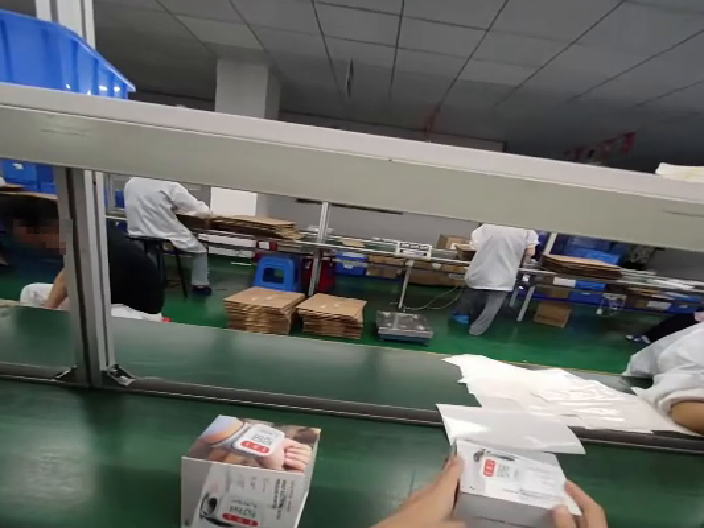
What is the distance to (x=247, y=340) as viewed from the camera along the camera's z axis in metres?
2.99

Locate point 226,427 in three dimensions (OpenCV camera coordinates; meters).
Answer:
(-0.139, 0.239, 0.432)

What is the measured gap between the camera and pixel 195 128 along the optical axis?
27.4cm

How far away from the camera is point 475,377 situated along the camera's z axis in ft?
2.96

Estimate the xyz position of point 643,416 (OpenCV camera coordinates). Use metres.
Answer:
(0.611, 0.421, 0.783)

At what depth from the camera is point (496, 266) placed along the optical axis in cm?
344.9

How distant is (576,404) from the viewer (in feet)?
2.62

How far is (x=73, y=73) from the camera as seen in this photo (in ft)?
1.16

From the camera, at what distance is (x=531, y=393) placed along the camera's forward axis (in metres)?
0.83

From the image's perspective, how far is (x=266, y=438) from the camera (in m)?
0.41

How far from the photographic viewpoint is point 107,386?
69.9 cm
